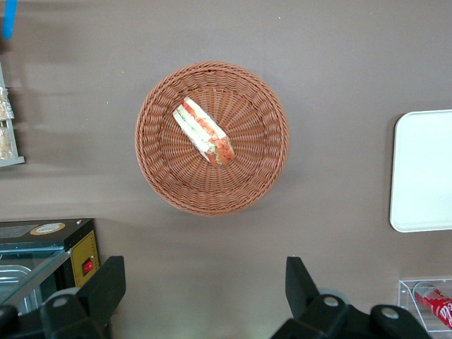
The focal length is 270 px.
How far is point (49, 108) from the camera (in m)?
0.560
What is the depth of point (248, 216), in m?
0.609
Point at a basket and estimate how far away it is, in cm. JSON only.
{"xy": [263, 173], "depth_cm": 55.8}
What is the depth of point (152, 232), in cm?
61.4
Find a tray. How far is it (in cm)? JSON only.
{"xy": [424, 177], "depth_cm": 59.3}
